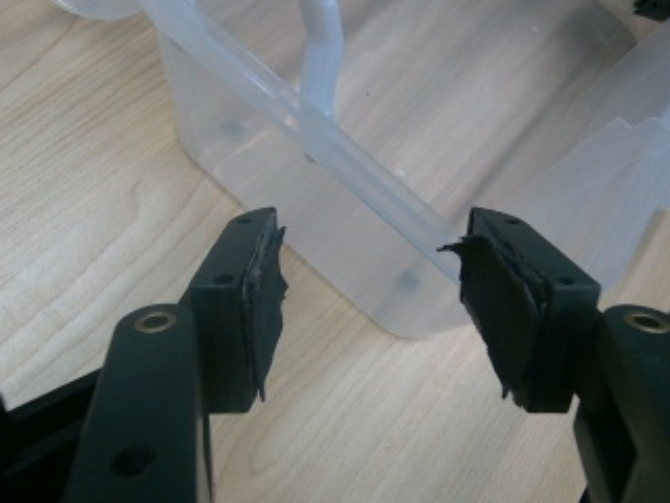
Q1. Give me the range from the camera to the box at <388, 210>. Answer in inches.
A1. 5.2 in.

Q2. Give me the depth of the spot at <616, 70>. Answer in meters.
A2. 0.309 m.

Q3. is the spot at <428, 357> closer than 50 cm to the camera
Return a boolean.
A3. True

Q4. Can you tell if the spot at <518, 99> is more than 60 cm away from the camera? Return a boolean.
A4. False

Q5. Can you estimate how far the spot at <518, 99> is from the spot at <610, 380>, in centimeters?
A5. 25.9 cm.

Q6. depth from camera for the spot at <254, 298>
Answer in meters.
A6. 0.083 m.

